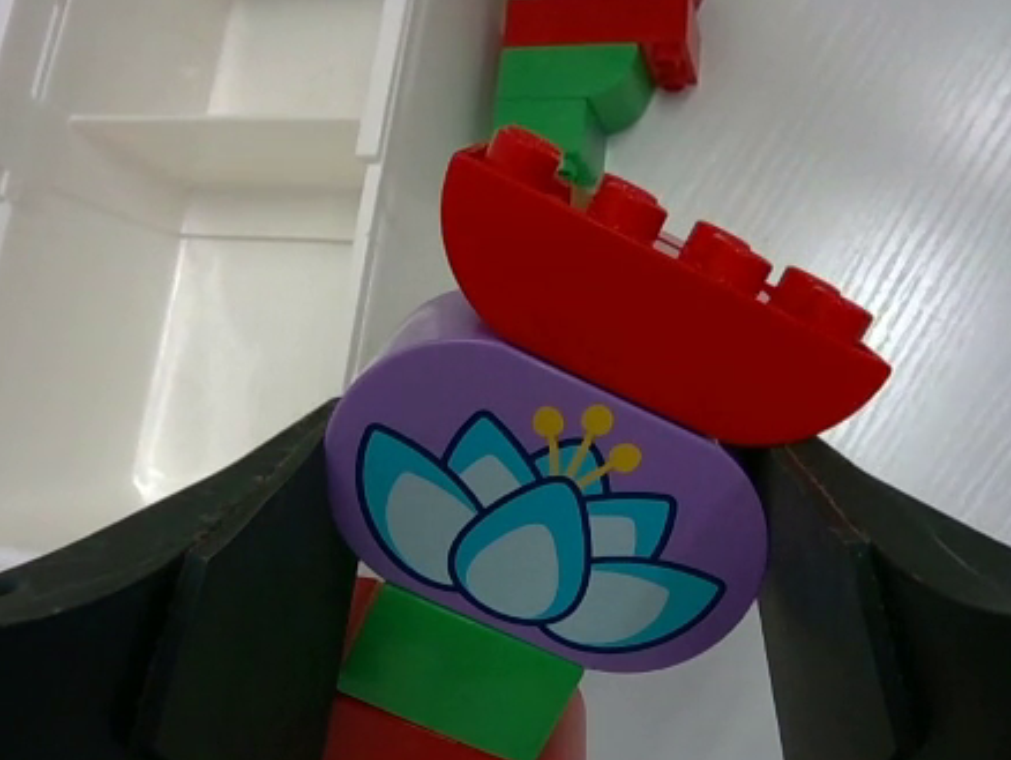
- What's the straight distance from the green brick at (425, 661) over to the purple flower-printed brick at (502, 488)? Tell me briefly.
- About 31 millimeters, straight-line.
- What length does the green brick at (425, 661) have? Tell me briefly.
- Around 31 millimeters, longest side.
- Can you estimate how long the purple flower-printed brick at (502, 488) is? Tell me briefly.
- around 62 millimeters
